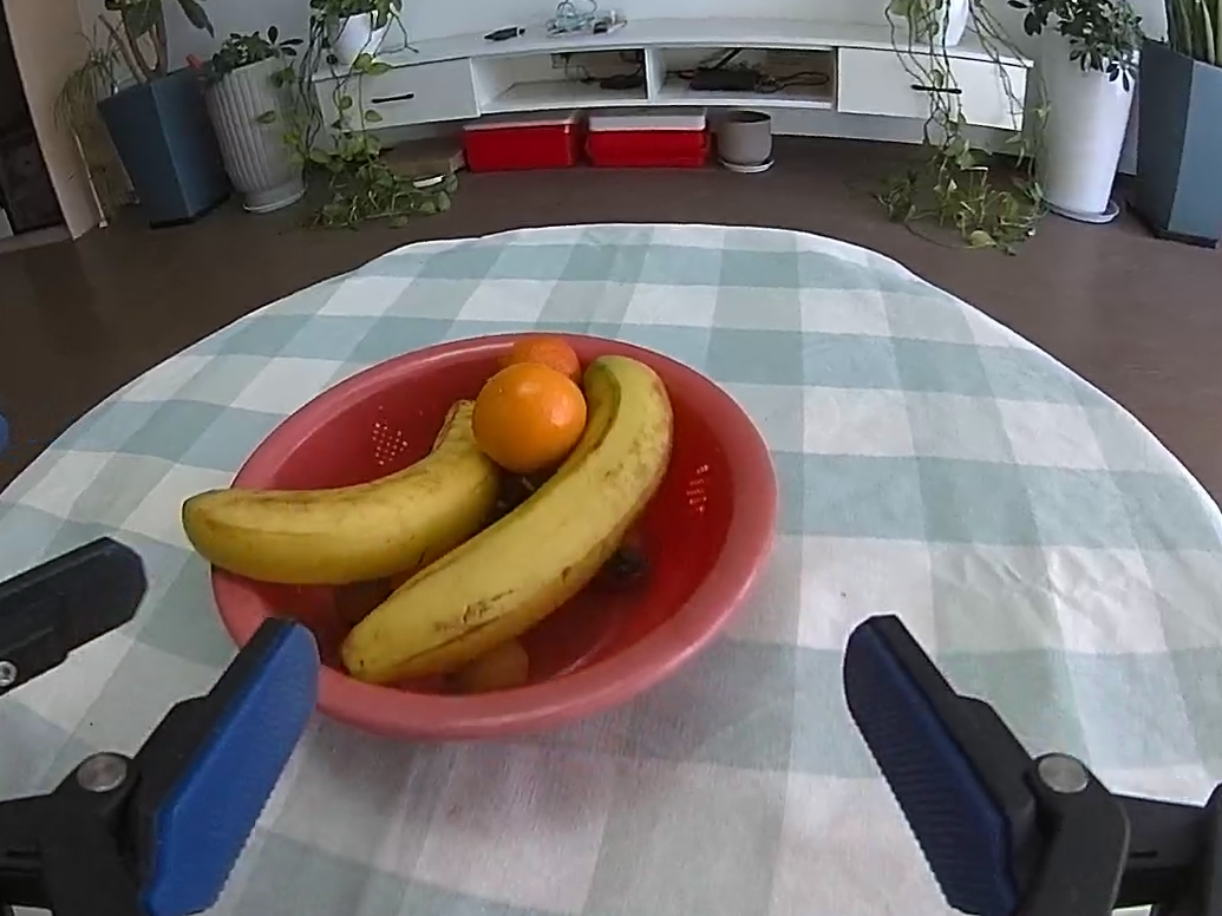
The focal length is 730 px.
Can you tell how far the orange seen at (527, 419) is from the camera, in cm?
Roughly 24.8 centimetres.
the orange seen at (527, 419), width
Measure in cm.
Roughly 3.8 centimetres.
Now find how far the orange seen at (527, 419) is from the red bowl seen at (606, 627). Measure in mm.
Roughly 81 millimetres.
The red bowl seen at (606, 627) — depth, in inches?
Roughly 10.1 inches.
